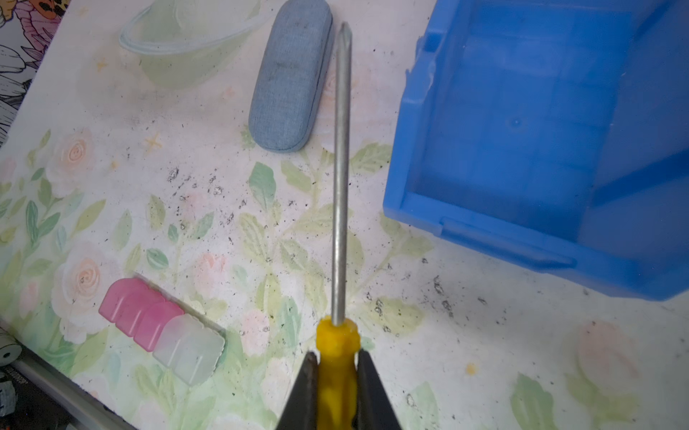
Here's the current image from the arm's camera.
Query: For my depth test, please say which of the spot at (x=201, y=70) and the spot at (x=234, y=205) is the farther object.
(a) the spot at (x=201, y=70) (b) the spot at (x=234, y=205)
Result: a
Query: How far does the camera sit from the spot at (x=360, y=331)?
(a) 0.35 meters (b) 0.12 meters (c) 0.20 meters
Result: c
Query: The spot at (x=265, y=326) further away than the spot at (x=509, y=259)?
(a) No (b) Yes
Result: b
